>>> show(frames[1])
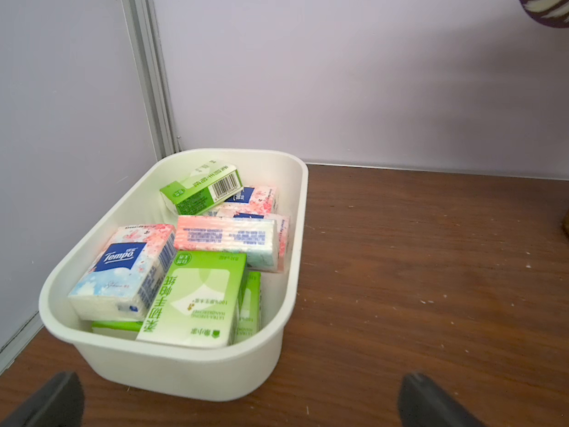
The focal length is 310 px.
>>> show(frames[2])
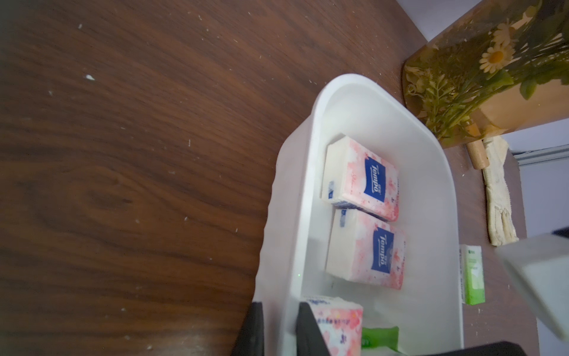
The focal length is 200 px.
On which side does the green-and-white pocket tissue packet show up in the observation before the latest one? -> left
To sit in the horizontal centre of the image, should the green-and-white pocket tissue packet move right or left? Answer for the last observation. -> left
